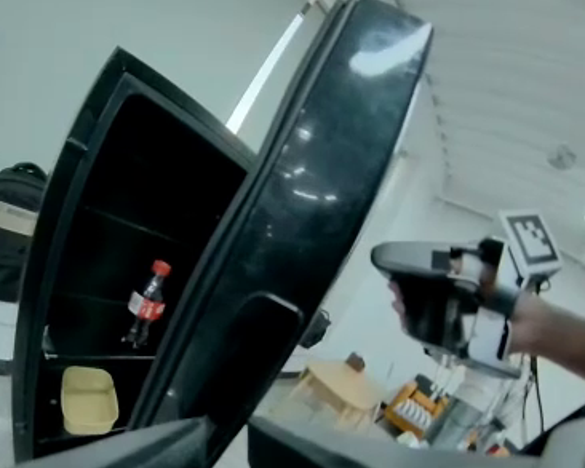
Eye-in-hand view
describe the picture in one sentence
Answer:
A tilted wrist-camera view of an open black mini fridge holding a bottle and a small container, with a person's hand holding a gripper-like device on the right and furniture in the background.
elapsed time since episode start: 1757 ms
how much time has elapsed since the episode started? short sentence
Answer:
1757 ms have elapsed since the episode started.
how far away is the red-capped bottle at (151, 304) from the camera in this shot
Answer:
roughly 0.32 m
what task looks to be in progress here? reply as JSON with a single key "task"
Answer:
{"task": "opening or closing the door of a small black fridge"}
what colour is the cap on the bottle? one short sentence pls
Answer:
The bottle cap is red.
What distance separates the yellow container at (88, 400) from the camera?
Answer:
roughly 0.29 m
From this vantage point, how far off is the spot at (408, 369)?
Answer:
roughly 2.28 m
